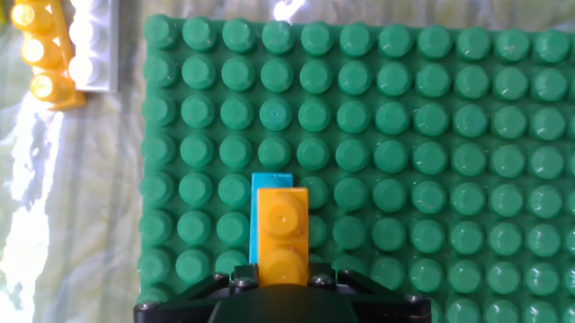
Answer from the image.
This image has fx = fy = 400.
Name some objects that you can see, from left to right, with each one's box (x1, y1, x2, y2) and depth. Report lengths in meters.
- white toy brick: [68, 0, 119, 92]; 0.353 m
- green building baseplate: [138, 16, 575, 323]; 0.323 m
- blue toy brick: [249, 173, 293, 263]; 0.305 m

